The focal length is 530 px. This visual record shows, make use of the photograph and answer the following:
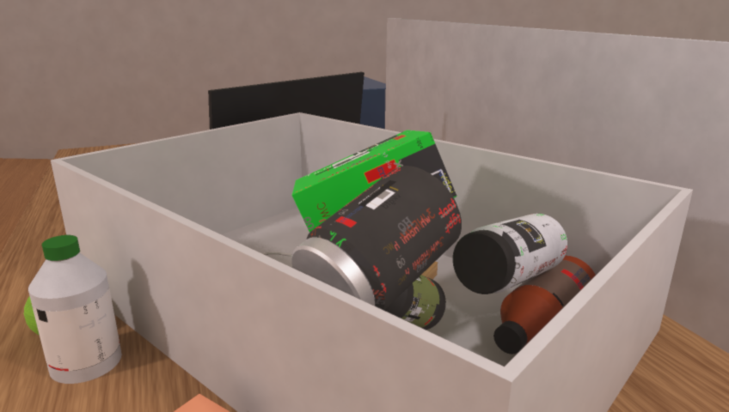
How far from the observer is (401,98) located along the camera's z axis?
1.52 m

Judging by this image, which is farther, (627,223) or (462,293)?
(462,293)

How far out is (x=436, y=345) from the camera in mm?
299

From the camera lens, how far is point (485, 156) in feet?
2.27

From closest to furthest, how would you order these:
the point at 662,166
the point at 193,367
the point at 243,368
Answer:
the point at 243,368 → the point at 193,367 → the point at 662,166

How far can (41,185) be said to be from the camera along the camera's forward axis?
1072 millimetres

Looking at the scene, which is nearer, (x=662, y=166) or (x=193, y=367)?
(x=193, y=367)

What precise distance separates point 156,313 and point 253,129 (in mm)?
376

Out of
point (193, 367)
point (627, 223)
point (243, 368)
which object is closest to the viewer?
point (243, 368)

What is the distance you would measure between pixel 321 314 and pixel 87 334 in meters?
0.28

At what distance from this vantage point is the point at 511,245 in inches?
19.44

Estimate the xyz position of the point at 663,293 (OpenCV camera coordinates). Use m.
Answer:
(0.318, 0.093, 0.568)

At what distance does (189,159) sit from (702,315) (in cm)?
74.3

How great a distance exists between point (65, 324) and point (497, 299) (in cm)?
47.5

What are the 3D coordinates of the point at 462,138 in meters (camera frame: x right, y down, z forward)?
(0.228, -0.156, 1.236)

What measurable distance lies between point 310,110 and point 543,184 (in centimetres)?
49.1

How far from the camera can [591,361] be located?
39.4 centimetres

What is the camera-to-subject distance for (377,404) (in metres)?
0.35

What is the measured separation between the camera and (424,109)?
4.582 ft

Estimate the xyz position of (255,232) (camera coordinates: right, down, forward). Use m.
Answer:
(-0.174, 0.042, 0.856)

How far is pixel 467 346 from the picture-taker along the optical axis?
575 millimetres

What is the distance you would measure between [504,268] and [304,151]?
1.711 feet
